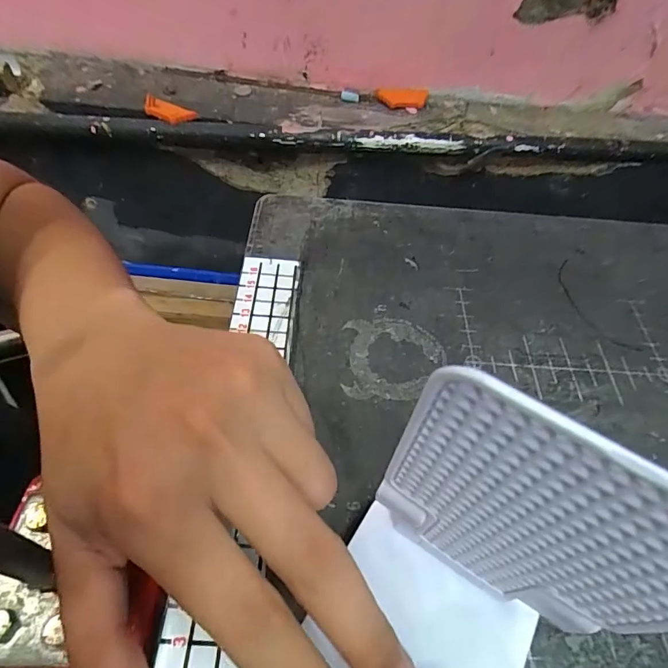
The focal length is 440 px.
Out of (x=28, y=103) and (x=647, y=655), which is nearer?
(x=647, y=655)

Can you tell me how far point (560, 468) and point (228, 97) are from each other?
0.649m

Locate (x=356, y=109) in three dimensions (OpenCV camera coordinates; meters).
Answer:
(0.030, -0.300, 0.592)

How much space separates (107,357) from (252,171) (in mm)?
538

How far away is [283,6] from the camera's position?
552 millimetres

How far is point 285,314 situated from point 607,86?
0.643 metres

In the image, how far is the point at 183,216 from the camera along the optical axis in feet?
2.240

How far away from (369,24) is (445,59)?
0.627 ft

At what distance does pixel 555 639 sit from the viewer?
0.155m

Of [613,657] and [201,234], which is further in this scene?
[201,234]

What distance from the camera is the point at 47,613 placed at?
166 millimetres

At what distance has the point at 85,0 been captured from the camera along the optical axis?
69.5cm

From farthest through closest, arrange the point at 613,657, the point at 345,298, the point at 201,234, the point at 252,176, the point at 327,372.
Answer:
the point at 201,234, the point at 252,176, the point at 345,298, the point at 327,372, the point at 613,657

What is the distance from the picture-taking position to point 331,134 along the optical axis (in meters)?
0.541

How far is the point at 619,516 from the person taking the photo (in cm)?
7.5

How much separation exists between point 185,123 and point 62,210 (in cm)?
32.1

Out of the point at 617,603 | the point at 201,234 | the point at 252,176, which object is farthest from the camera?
the point at 201,234

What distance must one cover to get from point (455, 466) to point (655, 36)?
0.708m

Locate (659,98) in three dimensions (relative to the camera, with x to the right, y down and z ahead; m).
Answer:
(0.448, -0.325, 0.611)

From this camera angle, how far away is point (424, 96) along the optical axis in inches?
24.09

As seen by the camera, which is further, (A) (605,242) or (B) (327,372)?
(A) (605,242)

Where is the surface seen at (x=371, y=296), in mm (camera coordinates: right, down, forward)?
(21, -20, 242)

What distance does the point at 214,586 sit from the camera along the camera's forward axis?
0.380ft
